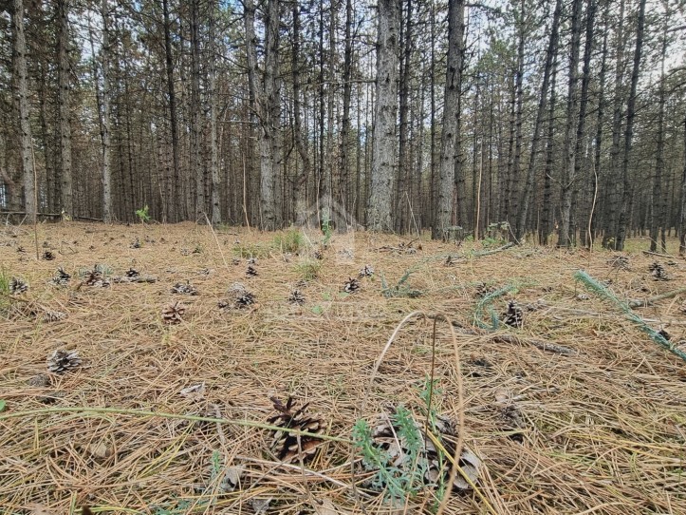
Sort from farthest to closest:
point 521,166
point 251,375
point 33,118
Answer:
point 521,166 > point 33,118 > point 251,375

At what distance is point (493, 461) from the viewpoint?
0.91 meters

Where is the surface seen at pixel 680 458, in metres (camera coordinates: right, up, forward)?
(0.93, -0.56, 0.95)

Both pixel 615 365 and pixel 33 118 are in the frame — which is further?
pixel 33 118

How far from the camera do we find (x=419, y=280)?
9.04ft

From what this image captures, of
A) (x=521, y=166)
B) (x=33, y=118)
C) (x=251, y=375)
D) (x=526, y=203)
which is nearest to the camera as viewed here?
(x=251, y=375)

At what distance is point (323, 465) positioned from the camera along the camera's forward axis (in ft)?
2.90

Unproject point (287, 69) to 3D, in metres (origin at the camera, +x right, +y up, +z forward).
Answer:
(-2.53, 8.47, 14.58)

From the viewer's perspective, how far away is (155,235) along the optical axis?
705cm

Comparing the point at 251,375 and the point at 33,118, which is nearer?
the point at 251,375

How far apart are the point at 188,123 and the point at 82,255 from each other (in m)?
15.4

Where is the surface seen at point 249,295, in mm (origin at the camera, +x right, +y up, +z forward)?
(-634, -257, 2143)

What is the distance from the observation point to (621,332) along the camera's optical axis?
173 centimetres

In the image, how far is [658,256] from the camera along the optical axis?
4.17 meters

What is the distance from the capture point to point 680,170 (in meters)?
22.3

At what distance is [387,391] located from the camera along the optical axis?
120 centimetres

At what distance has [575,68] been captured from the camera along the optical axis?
981cm

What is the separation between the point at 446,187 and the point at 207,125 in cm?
1294

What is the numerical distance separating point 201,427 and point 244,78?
18594 millimetres

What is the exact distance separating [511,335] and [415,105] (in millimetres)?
15998

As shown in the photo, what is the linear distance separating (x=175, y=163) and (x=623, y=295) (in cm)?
1314

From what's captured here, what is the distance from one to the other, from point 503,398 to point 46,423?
154 centimetres

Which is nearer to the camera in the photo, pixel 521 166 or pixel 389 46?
pixel 389 46
